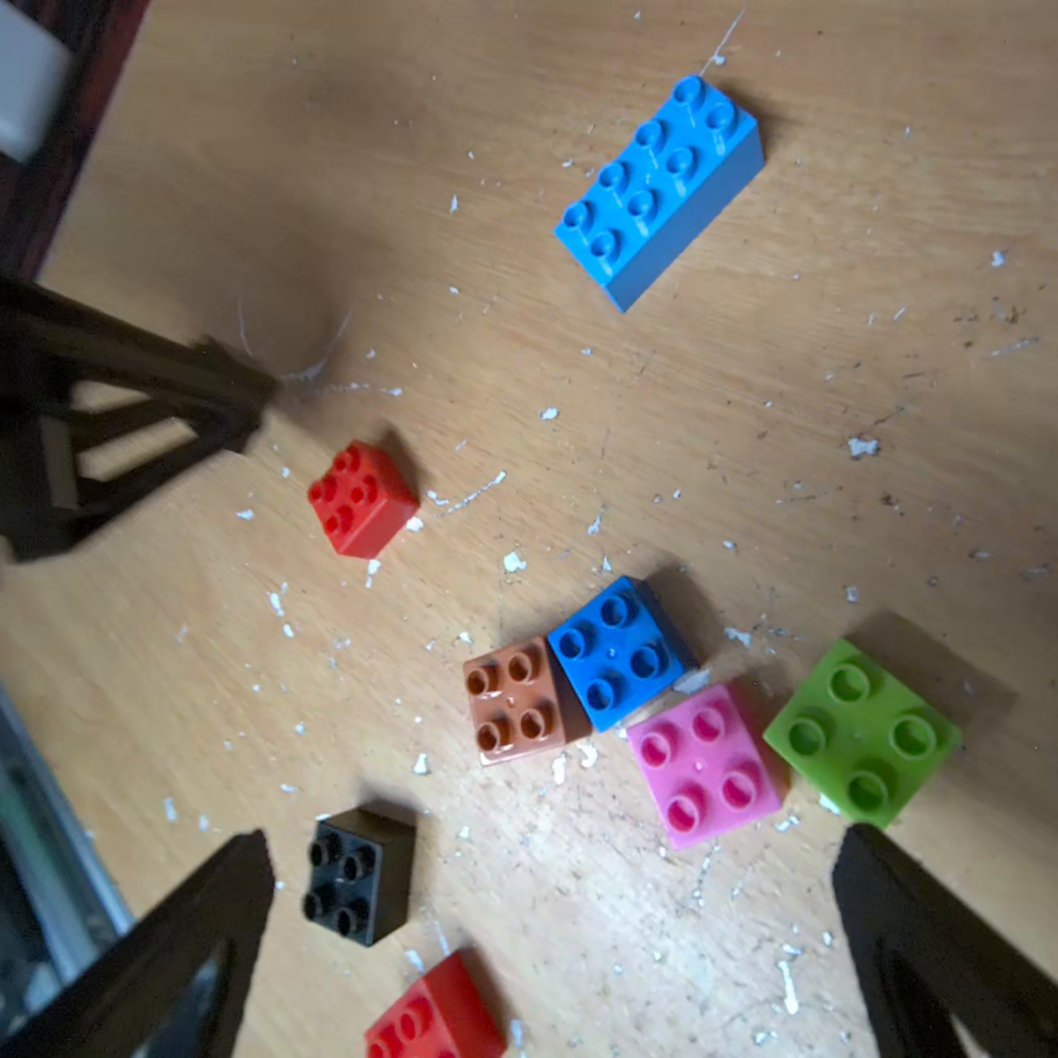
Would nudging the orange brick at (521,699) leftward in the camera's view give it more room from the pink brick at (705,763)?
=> yes
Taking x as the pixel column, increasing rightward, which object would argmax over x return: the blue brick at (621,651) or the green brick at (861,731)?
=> the green brick
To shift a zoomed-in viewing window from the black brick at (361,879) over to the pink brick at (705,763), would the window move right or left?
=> right
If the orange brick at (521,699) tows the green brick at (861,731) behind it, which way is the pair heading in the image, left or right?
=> left
